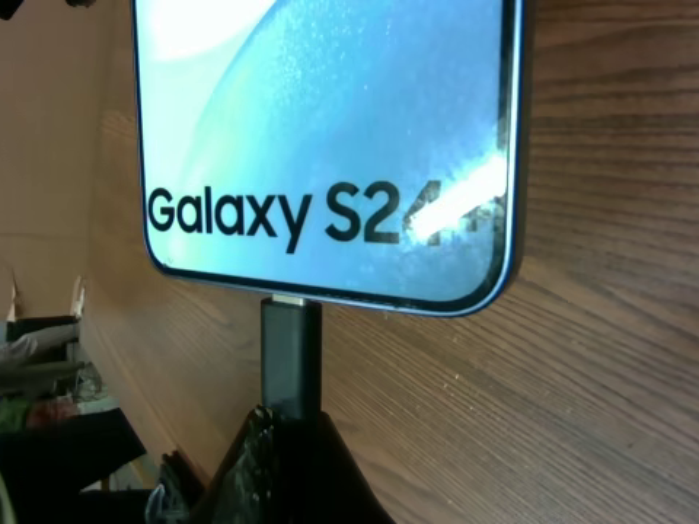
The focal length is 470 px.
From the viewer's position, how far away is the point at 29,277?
2.268ft

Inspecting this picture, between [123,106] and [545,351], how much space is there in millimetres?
635

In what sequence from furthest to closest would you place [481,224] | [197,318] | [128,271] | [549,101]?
[128,271] → [197,318] → [549,101] → [481,224]

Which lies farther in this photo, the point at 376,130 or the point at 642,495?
the point at 642,495

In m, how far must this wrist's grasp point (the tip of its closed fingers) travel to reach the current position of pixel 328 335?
0.280

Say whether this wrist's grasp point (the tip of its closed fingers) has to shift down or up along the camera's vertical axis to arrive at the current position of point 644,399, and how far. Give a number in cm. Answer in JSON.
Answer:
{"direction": "down", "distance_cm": 3.0}

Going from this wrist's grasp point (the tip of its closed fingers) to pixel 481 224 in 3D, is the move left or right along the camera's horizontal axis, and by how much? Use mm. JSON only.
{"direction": "right", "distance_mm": 27}

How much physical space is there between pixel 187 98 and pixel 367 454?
315mm

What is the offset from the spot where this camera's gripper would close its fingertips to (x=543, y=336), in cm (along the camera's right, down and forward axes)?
(11.3, 0.6, 16.9)

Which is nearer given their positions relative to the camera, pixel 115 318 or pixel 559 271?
pixel 559 271

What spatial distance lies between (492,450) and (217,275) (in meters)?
0.247

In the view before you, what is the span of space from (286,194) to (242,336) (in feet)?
1.298

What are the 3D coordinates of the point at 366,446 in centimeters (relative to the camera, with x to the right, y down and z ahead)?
(1.1, 13.4, 34.7)

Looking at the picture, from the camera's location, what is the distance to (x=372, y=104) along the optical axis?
6.7cm

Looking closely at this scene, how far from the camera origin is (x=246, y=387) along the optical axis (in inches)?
17.68

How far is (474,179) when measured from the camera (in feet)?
0.204

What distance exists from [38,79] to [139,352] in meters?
0.414

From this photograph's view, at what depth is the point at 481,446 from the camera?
28.8 centimetres

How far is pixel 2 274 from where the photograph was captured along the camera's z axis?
663 mm

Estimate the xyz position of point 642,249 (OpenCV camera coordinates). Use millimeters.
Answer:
(136, -6, 233)

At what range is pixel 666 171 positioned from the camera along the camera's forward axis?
0.227m

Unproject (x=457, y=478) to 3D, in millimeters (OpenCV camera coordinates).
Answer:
(66, 133, 298)

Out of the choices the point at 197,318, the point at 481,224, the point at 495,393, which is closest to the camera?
the point at 481,224

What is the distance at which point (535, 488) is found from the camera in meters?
0.267

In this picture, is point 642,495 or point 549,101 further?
point 549,101

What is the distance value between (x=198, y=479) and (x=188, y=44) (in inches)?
21.12

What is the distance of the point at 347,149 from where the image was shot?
7.0 cm
